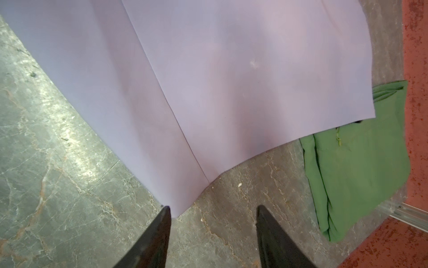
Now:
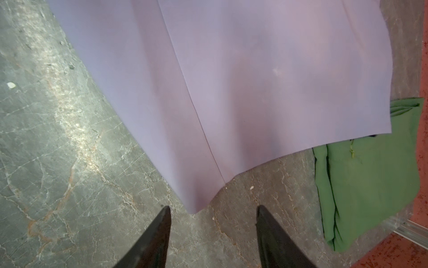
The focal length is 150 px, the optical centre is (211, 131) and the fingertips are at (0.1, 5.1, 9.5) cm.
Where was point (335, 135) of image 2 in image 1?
[320, 124]
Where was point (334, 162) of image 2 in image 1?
[322, 152]
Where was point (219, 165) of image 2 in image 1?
[201, 164]
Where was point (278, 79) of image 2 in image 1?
[256, 72]
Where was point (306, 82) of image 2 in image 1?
[287, 73]
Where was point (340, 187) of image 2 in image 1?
[330, 176]
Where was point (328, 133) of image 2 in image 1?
[313, 122]
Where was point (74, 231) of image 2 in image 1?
[51, 247]
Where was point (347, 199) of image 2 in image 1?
[338, 187]
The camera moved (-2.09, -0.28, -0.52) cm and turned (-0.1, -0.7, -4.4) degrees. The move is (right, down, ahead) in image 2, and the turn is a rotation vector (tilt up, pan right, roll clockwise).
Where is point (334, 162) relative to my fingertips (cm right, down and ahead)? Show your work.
Match in image 1: (322, 152)
Lens distortion: small
With the camera's turn undone = (322, 152) rotated by (0.1, 0.7, 4.4) degrees = (323, 161)
Parallax in x = 323 - 334 = -11 px
Pixels from centre = 323 - 211 = 112 px
Depth = (focal length × move right - pixels from centre × move ahead) / parallax = (150 × (-2.09) - 112 × (-0.52)) / (-11) = (-313.5 - (-58.24)) / (-11) = -255.26 / (-11) = 23.2 cm
Right of the camera ≈ 19.0 cm
Down from the camera ≈ 4.6 cm
Offset = (right, down, depth) - fingertips = (19.0, 4.6, 23.2) - (0.1, 5.1, 9.5) = (18.9, -0.5, 13.7) cm
Between the fingers? no
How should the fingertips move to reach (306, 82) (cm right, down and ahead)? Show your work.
Match in image 1: (287, 73)
Lens distortion: small, but non-square pixels can throw off triangulation
Estimated depth ≈ 20.8 cm
Right of the camera ≈ 13.2 cm
Down from the camera ≈ -6.3 cm
Offset = (right, down, depth) - fingertips = (13.2, -6.3, 20.8) - (0.1, 5.1, 9.5) = (13.1, -11.4, 11.3) cm
Between the fingers? no
